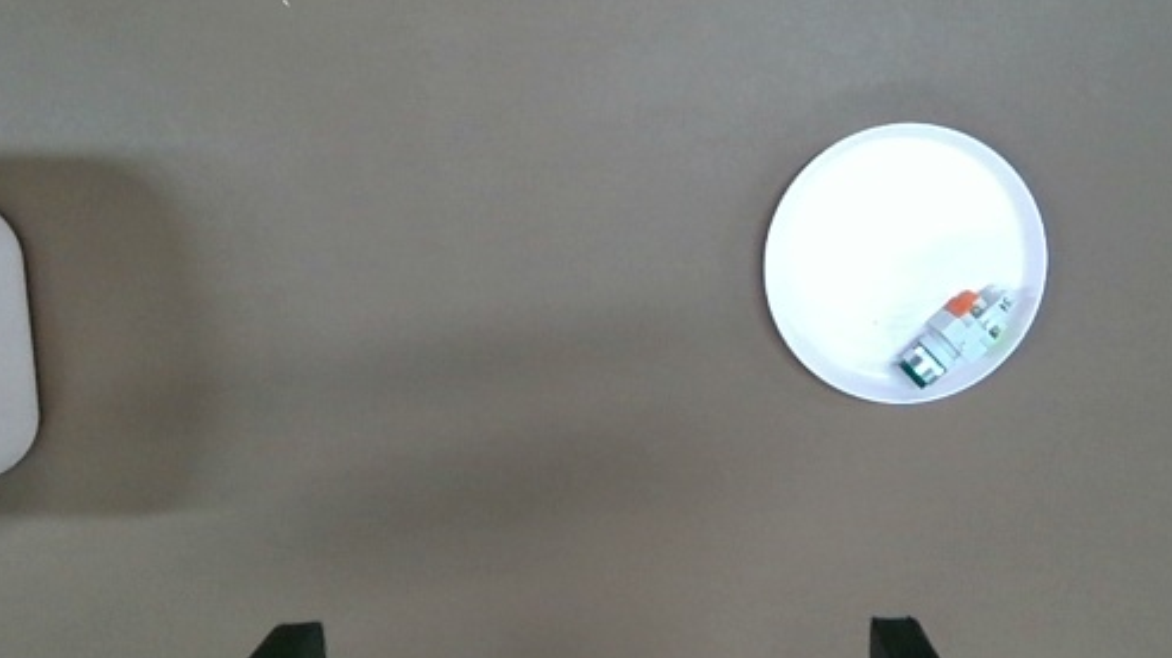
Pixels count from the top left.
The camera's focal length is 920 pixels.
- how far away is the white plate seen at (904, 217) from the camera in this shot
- around 61 cm
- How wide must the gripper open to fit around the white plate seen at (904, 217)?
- around 18 cm
